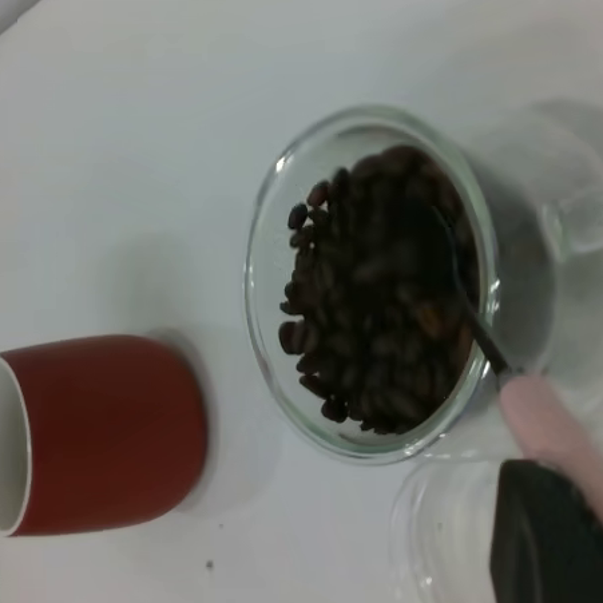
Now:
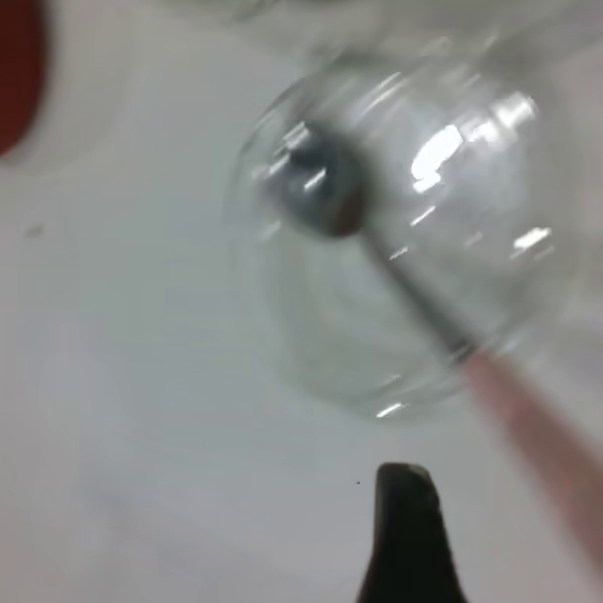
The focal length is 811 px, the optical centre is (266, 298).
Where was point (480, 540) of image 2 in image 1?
out of view
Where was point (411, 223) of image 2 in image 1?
hidden
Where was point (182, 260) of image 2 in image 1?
[352, 580]
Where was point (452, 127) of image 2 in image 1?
hidden
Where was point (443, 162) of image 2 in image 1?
hidden
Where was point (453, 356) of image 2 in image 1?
out of view
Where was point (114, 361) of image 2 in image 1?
out of view
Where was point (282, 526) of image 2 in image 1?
out of view
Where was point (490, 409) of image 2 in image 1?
out of view
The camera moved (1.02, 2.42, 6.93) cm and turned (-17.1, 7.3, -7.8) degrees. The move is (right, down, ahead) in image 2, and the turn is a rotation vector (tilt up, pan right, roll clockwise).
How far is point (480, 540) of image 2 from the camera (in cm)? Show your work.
Same point in image 1: out of view, so can't triangulate
Estimated depth ≈ 19.7 cm
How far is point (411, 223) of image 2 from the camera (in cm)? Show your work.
Same point in image 1: hidden, so can't triangulate
Estimated depth ≈ 20.0 cm
